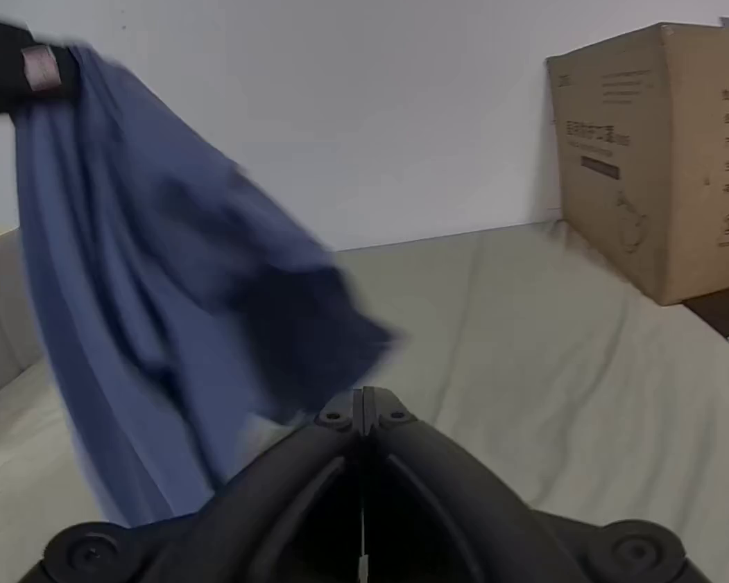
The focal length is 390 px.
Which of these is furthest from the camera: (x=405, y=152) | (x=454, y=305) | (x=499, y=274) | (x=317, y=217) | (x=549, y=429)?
(x=317, y=217)

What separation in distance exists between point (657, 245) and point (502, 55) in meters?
0.719

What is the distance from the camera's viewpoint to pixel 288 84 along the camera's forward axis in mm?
1054

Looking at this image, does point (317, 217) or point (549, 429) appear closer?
point (549, 429)

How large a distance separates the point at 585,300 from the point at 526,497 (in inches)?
17.78

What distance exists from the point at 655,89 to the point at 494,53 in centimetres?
60.5

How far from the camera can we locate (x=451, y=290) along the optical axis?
0.848m

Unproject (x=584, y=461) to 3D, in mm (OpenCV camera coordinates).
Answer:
(249, 203, 386)

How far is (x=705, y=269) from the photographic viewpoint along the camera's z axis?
558 mm

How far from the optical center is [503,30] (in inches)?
36.27

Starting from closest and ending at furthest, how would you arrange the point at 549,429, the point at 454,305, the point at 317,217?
the point at 549,429
the point at 454,305
the point at 317,217

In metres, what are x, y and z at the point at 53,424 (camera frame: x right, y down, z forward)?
(-0.591, 0.283, 0.585)

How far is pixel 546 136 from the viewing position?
104.5 centimetres

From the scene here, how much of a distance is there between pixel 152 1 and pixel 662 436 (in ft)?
5.487

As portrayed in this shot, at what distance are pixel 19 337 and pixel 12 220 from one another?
1.063m

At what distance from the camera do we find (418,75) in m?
1.010

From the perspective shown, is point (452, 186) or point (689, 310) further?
point (452, 186)

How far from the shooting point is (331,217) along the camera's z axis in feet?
4.013

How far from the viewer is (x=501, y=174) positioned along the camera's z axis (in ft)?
3.647

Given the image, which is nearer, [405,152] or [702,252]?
[702,252]

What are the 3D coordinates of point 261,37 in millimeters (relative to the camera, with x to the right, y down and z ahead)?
(-317, -762, 993)

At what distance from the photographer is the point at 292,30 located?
98.0 cm

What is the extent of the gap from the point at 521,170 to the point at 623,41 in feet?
1.909
